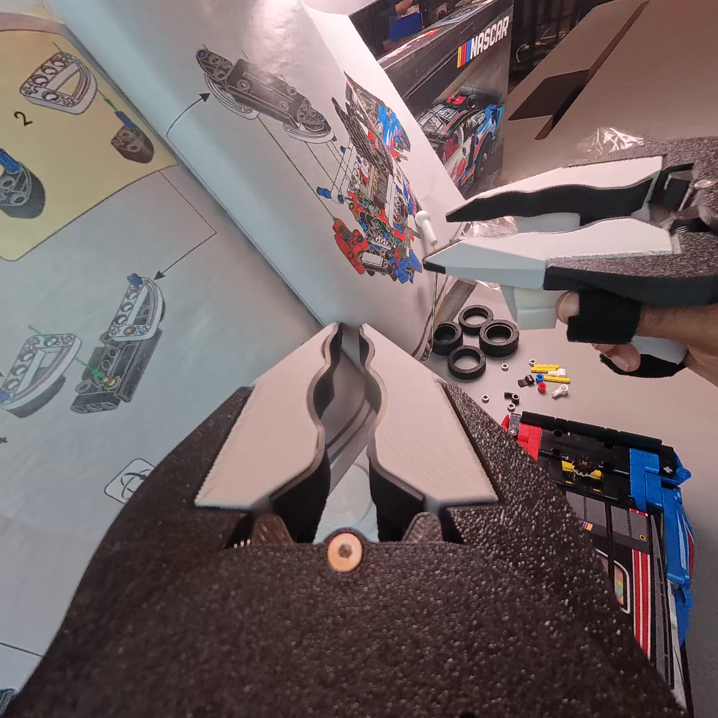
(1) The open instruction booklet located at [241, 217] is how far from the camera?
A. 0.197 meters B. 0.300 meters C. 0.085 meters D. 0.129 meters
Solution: D.
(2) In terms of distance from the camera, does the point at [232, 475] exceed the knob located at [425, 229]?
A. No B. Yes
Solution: A.
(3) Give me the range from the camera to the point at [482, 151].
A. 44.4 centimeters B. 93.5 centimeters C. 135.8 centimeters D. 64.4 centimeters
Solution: A.
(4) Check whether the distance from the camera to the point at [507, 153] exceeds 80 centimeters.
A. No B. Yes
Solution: A.
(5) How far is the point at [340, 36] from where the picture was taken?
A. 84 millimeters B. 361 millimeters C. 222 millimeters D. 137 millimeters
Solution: C.
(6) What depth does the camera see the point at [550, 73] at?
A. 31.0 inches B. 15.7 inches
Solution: A.
